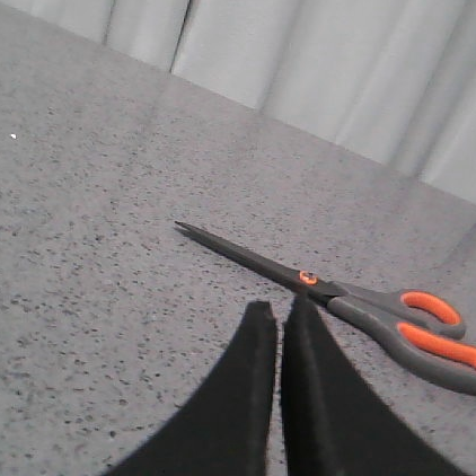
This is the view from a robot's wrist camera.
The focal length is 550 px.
Query: my fingertips and the scissors @ (372,313): how far apart?
Result: 201 millimetres
